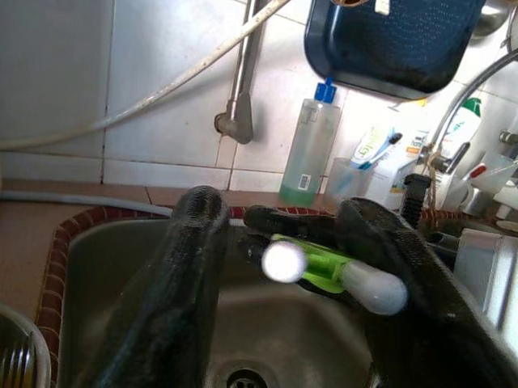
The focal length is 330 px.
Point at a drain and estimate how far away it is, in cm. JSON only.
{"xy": [244, 377], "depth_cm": 41.3}
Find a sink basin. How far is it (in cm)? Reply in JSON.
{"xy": [283, 335], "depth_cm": 49.0}
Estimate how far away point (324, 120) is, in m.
0.510
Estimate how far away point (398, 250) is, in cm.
7.0
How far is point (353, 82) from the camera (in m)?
0.547
